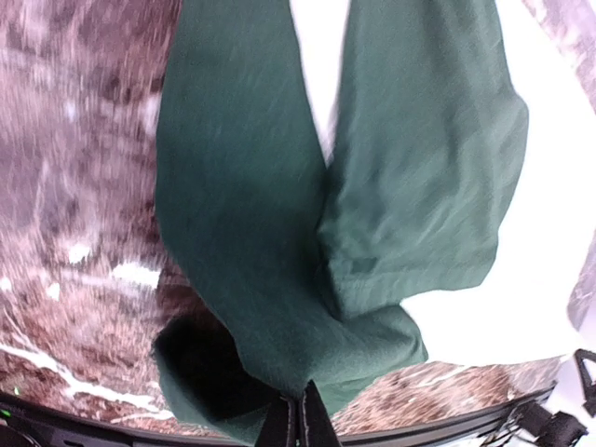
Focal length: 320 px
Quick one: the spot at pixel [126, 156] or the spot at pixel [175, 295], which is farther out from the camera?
spot at pixel [175, 295]

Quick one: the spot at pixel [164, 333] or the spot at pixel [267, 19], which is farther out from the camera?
spot at pixel [164, 333]

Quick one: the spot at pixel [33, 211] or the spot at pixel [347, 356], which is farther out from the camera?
spot at pixel [347, 356]

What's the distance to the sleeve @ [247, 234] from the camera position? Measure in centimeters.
16.8

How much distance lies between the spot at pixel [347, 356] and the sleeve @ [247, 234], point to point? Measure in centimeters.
9.2

